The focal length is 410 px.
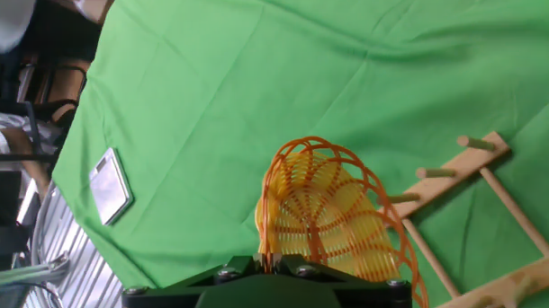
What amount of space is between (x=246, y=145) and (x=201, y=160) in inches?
4.00

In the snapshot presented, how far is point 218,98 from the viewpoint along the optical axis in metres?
0.64

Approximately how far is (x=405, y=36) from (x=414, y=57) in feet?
0.09

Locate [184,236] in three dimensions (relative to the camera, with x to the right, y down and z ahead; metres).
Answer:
(-0.150, 0.138, 0.682)

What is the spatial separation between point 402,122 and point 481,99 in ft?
0.27

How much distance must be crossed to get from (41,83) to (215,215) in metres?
2.82

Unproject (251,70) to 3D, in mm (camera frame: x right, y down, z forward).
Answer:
(-34, -123, 595)

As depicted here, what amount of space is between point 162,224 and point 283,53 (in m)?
0.38

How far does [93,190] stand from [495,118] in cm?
75.8

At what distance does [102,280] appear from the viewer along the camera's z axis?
85.5 centimetres

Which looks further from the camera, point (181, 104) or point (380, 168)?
point (181, 104)

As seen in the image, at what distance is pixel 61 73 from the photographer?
9.228ft

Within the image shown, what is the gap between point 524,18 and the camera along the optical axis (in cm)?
38.0

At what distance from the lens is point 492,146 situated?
1.251ft

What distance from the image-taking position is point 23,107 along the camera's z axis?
69.26 inches

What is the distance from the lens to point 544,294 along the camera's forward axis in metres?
0.37

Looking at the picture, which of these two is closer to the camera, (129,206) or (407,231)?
(407,231)

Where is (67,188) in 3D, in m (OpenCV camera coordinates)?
(-0.471, 0.078, 0.929)

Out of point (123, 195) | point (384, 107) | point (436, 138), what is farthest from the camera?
point (123, 195)

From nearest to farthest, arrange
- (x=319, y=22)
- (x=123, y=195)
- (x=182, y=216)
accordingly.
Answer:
(x=319, y=22) < (x=182, y=216) < (x=123, y=195)

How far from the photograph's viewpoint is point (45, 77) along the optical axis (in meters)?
2.90

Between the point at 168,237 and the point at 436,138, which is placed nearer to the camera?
the point at 436,138

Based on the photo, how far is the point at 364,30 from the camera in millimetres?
484
